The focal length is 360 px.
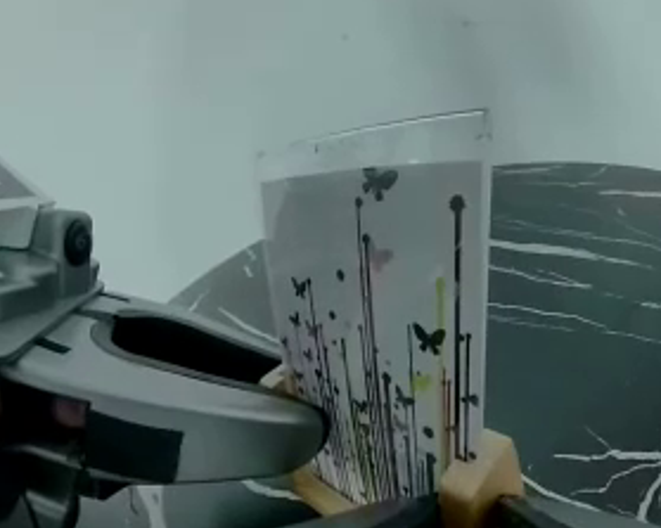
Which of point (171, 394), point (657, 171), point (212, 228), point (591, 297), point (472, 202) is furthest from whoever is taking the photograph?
point (212, 228)

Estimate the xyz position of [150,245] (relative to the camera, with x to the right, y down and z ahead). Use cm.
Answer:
(-31.6, -3.8, 65.9)

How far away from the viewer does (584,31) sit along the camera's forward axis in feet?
1.309

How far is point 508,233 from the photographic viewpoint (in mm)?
300

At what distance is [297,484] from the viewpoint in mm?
157

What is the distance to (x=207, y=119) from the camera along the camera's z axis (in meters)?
0.564

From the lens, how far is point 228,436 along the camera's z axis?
111 mm

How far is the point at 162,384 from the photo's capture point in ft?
0.364

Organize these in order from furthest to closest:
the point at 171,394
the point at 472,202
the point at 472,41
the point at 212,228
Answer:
the point at 212,228 > the point at 472,41 > the point at 171,394 > the point at 472,202

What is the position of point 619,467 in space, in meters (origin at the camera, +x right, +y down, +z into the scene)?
(0.110, 0.081, 0.095)

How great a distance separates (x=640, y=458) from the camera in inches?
3.63

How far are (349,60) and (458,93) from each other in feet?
0.522

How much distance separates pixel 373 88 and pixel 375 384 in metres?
0.490

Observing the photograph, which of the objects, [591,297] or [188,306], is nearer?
[591,297]

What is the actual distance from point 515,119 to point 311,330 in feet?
1.649

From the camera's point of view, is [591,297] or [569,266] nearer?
[591,297]

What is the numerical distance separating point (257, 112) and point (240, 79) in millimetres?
53

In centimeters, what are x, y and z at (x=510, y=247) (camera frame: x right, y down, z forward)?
(14.9, -1.8, 27.9)

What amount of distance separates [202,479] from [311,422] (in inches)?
1.72

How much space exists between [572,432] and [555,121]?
0.510m

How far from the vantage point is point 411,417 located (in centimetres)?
10.4

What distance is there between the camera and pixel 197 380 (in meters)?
0.119

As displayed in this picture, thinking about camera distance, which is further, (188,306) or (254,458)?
(188,306)
